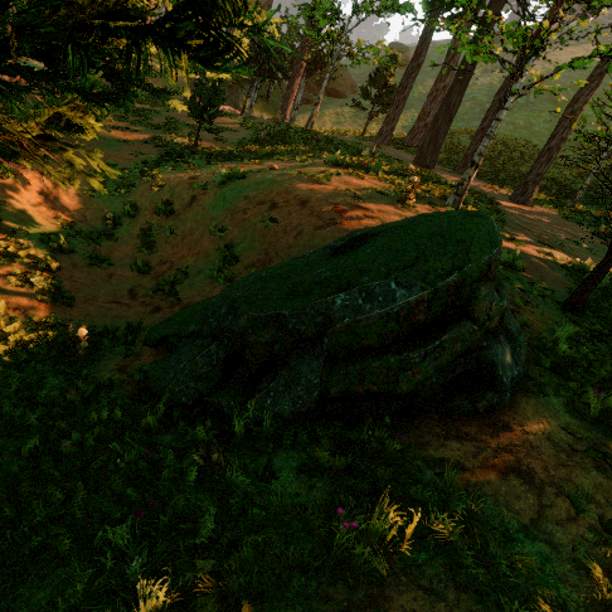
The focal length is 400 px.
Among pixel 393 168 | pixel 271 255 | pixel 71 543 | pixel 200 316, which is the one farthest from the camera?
pixel 393 168

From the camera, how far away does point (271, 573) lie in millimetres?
3271

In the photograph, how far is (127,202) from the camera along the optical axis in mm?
13532

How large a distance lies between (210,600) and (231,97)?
46620mm

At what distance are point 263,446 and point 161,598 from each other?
192 centimetres

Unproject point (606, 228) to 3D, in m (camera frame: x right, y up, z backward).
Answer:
(12.18, 3.18, -17.37)

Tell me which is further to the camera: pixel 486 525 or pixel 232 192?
pixel 232 192

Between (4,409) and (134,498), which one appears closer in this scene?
(134,498)

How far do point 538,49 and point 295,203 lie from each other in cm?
687

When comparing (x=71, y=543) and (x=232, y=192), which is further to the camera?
(x=232, y=192)

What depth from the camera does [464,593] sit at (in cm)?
334

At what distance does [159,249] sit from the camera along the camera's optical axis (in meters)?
12.0

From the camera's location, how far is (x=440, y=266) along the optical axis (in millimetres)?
4413

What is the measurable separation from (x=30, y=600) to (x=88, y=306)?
23.6 ft

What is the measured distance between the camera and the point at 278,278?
5872mm

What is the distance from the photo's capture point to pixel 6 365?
696cm

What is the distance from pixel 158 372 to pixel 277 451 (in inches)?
114

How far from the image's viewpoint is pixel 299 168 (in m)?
13.0

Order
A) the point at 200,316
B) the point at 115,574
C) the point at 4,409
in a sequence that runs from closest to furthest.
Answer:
the point at 115,574, the point at 4,409, the point at 200,316

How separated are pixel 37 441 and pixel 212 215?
7903 mm

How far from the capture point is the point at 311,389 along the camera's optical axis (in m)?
4.70

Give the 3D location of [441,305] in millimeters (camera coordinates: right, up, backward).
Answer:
(1444, 11, -4467)

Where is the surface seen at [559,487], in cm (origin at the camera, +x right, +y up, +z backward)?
(256, -184, -429)
